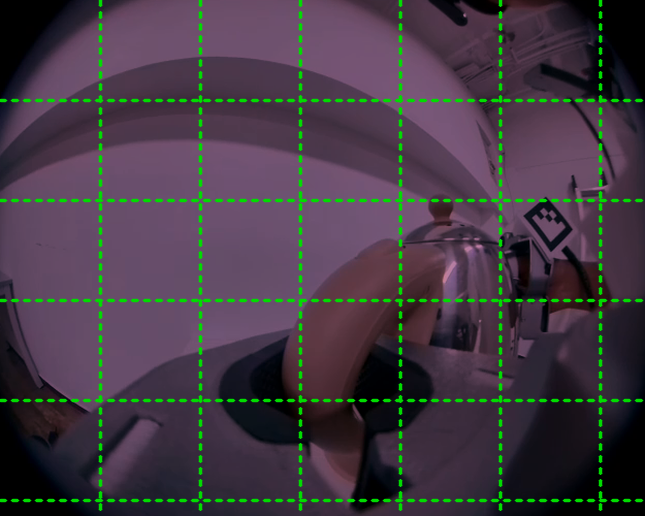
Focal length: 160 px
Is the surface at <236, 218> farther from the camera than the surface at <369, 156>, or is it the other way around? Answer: The surface at <369, 156>.
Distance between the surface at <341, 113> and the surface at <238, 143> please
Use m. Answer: Approximately 0.319 m.
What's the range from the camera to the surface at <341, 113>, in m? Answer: Approximately 0.374 m.
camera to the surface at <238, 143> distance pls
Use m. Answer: Approximately 0.310 m.
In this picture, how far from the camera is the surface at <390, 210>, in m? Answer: Approximately 0.486 m.
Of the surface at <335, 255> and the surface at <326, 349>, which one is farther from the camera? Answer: The surface at <335, 255>.
